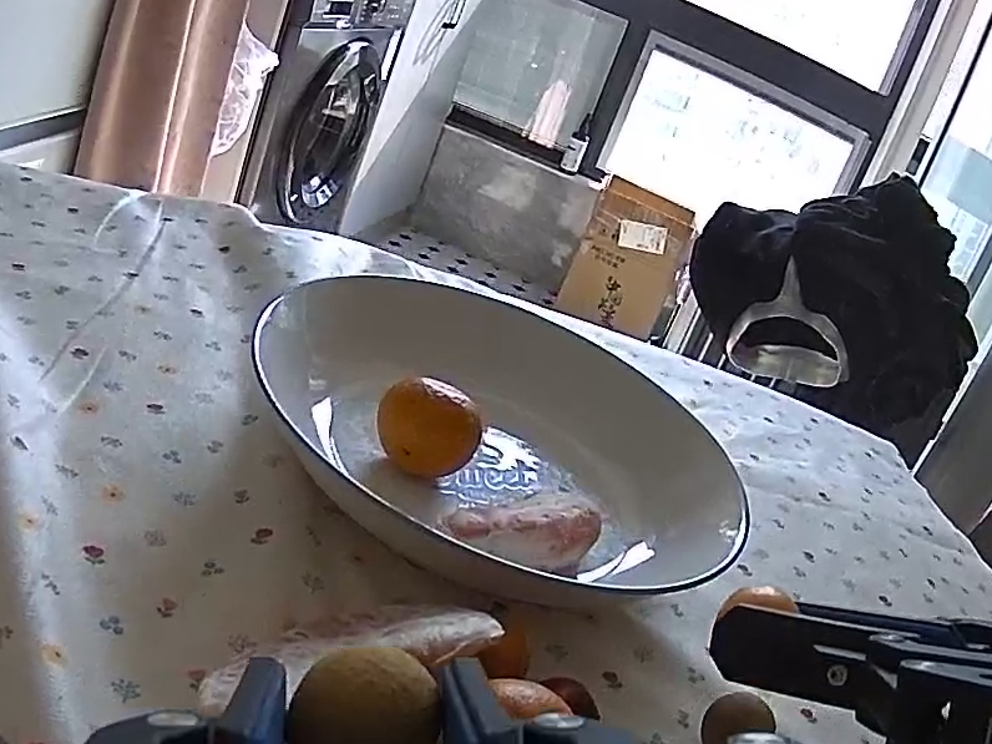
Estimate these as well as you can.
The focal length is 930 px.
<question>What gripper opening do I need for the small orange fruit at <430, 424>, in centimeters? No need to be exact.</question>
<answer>approximately 4 cm</answer>
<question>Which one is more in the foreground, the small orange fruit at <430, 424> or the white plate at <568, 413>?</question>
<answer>the small orange fruit</answer>
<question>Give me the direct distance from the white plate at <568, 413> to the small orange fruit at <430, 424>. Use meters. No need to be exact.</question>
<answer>approximately 0.11 m</answer>
